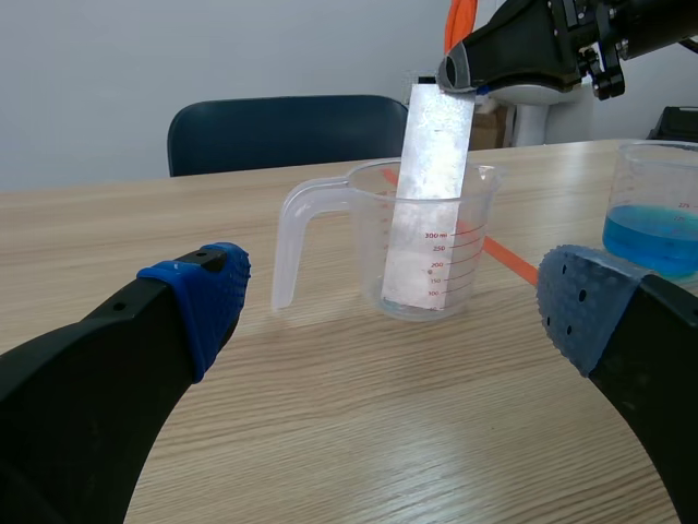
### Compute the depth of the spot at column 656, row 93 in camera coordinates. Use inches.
In this image, the depth of the spot at column 656, row 93 is roughly 91.0 in.

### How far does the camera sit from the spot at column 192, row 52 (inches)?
From the lens, the spot at column 192, row 52 is about 49.4 in away.

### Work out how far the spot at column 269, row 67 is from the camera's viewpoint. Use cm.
The camera sees the spot at column 269, row 67 at a depth of 142.1 cm.

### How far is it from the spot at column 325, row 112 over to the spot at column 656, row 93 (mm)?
A string stretched from the spot at column 325, row 112 to the spot at column 656, row 93 would measure 2394 mm.

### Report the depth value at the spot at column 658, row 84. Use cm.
The depth of the spot at column 658, row 84 is 229.2 cm.

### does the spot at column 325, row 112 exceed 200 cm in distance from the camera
No

